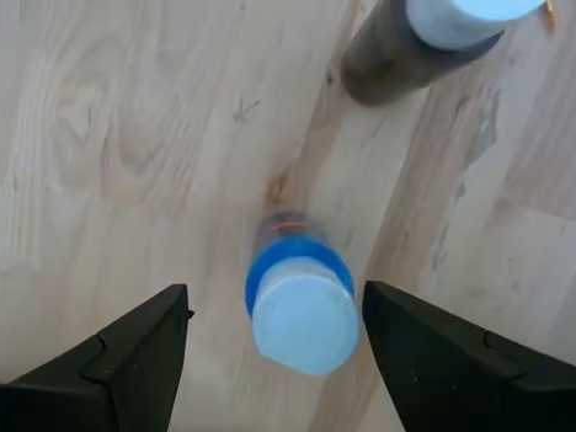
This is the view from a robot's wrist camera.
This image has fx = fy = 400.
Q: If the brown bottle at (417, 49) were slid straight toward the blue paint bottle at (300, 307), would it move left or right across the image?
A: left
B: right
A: A
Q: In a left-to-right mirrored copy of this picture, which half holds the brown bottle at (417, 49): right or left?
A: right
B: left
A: B
